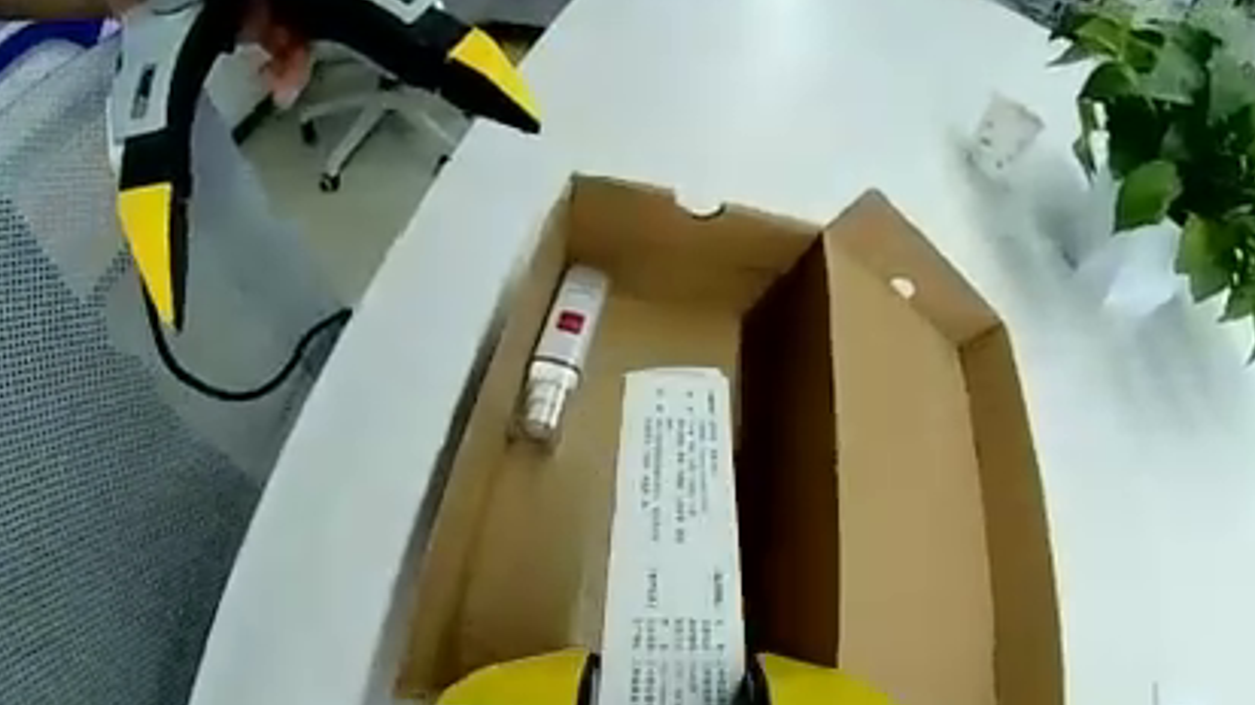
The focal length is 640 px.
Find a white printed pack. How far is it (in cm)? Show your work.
Location: (673, 594)
Edges: (605, 601), (739, 604)
Span in the image = √((739 - 605)² + (604 - 601)²) = 134 px
Actual span ≈ 2.6 cm
Distance from the camera = focal length × actual span / span in the image = 640 × 2.6 / 134 = 12.4 cm
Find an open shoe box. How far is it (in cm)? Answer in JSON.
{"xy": [888, 487], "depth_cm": 28.6}
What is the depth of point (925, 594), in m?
0.27
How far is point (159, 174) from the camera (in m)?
0.15
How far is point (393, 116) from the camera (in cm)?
171.5
